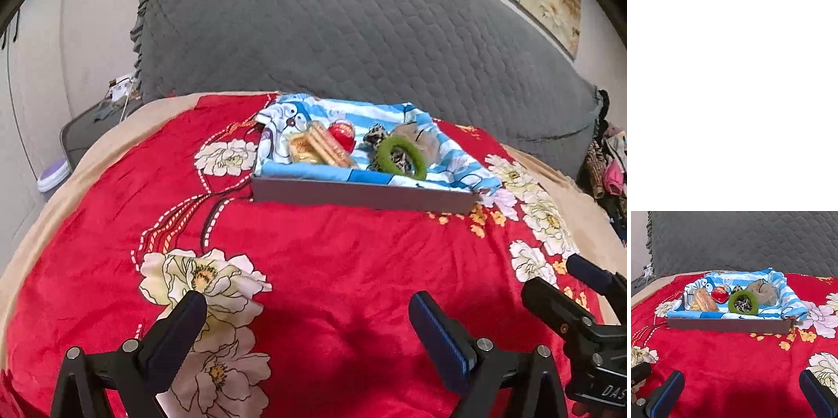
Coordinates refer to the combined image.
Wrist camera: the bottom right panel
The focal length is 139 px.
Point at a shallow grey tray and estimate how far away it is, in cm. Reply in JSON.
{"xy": [728, 325], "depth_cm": 29.9}
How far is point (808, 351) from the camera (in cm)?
23.7
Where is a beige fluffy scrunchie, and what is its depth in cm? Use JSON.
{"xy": [764, 291], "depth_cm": 34.2}
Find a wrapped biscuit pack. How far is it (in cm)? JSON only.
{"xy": [703, 302], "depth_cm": 33.6}
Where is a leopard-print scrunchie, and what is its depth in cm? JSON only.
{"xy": [742, 307], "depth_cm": 33.5}
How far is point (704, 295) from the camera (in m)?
0.347
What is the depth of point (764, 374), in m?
0.215
